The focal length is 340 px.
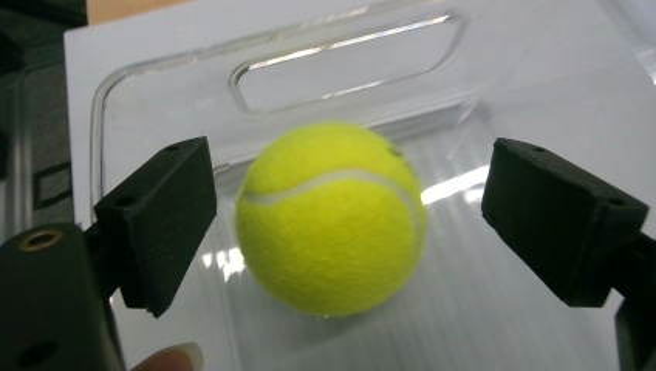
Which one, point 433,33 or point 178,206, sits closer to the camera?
point 178,206

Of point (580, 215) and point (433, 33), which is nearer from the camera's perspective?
point (580, 215)

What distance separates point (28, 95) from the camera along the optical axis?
0.989 metres

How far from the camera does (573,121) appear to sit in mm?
162

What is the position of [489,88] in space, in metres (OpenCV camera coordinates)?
(0.080, -0.048, 0.166)

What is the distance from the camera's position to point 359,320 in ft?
0.435

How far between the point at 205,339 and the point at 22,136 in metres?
1.176

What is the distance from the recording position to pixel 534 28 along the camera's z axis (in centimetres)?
17.9

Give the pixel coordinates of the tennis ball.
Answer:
[333,217]

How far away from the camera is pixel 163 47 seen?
0.198 meters

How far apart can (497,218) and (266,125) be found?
11.8 cm

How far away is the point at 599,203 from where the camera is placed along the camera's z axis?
0.065 meters

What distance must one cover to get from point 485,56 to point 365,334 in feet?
0.485

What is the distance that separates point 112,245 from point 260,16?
178 millimetres

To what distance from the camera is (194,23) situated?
204 millimetres

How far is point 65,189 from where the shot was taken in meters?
0.890

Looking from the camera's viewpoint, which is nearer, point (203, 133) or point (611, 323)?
point (611, 323)

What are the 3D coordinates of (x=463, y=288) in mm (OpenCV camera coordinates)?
(55, 42, 136)
